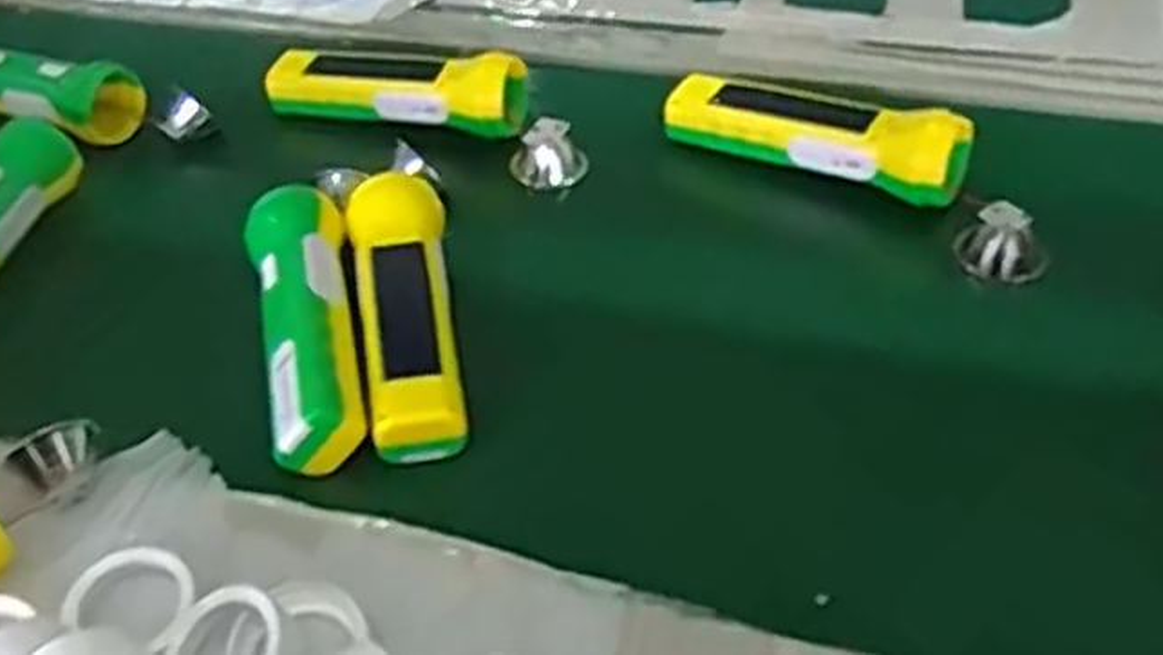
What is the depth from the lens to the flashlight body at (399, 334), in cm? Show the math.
Edges: (389, 170), (424, 463)
Physical size across the line of sight ≈ 14.6 cm
Size in the image = √((424 − 389)² + (463 − 170)²) = 295 px
Focal length ≈ 1230 px
Distance = focal length × physical size / size in the image = 1230 × 14.6 / 295 = 60.9 cm
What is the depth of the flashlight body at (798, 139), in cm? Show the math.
Edges: (661, 120), (969, 165)
Physical size across the line of sight ≈ 17.7 cm
Size in the image = √((969 − 661)² + (165 − 120)²) = 311 px
Distance = focal length × physical size / size in the image = 1230 × 17.7 / 311 = 70.0 cm
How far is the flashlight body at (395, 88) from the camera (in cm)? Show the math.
Edges: (264, 93), (528, 95)
Physical size across the line of sight ≈ 16.4 cm
Size in the image = √((528 − 264)² + (95 − 93)²) = 264 px
Distance = focal length × physical size / size in the image = 1230 × 16.4 / 264 = 76.4 cm
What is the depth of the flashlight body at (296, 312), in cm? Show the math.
Edges: (289, 183), (322, 476)
Physical size across the line of sight ≈ 14.4 cm
Size in the image = √((322 − 289)² + (476 − 183)²) = 295 px
Distance = focal length × physical size / size in the image = 1230 × 14.4 / 295 = 60.0 cm
